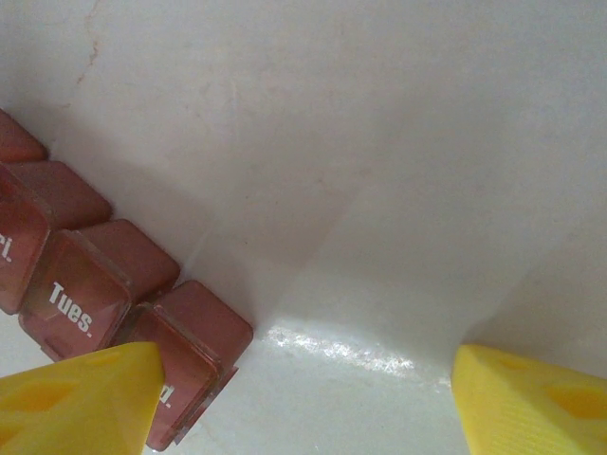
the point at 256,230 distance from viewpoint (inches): 3.9
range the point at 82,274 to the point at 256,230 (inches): 1.8
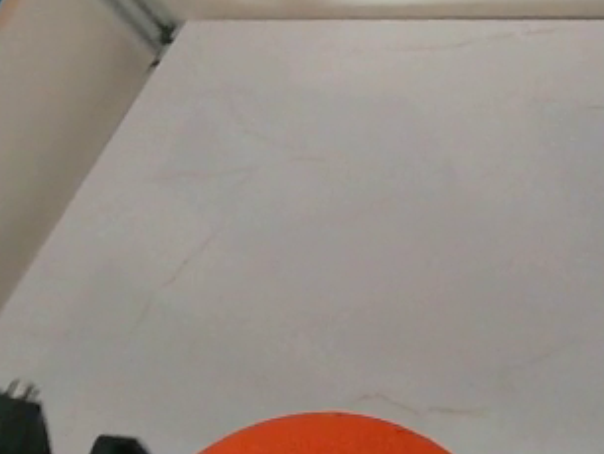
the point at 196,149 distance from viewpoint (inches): 27.1
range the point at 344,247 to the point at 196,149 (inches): 8.4
